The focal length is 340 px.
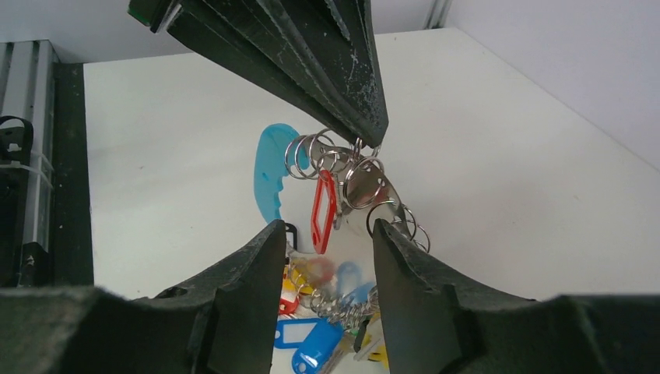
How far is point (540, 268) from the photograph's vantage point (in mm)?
341

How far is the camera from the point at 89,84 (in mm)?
436

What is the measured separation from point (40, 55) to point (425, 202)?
1.816 feet

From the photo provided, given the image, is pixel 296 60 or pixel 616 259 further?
pixel 616 259

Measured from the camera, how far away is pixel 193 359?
5.7 centimetres

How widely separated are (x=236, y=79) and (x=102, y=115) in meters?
0.177

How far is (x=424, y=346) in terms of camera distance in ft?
0.237

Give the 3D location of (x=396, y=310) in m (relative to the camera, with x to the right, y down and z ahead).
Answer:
(0.019, 0.037, 0.101)

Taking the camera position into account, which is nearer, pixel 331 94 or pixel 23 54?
pixel 331 94

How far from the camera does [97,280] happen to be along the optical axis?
0.904ft

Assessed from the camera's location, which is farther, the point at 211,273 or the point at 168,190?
the point at 168,190

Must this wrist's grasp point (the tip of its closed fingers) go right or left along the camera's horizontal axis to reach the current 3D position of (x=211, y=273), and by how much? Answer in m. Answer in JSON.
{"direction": "left", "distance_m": 0.031}

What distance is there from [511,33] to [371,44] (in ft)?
2.063

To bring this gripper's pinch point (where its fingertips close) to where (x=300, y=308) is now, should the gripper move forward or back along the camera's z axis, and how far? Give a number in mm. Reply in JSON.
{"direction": "forward", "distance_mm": 123}

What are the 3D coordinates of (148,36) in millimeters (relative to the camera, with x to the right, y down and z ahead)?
(-293, -240, 526)

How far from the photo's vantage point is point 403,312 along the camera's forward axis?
92 millimetres

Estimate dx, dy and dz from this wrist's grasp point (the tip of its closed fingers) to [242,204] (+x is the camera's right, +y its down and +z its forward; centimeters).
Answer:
(-9.1, 0.0, 19.4)

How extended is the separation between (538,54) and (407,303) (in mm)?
651

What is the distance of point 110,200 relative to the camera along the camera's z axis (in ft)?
1.067

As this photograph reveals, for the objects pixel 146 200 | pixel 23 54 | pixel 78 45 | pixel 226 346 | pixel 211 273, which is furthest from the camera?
pixel 78 45

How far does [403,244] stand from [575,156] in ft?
1.603

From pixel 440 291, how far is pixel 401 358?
0.031 meters

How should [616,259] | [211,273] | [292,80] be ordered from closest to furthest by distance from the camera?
[211,273], [292,80], [616,259]

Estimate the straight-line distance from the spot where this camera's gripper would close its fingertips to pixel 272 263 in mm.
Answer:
41

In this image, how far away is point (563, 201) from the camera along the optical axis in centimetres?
41.2

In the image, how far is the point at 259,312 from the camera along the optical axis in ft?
0.312

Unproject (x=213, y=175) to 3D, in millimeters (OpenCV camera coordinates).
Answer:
(-130, -13, 363)
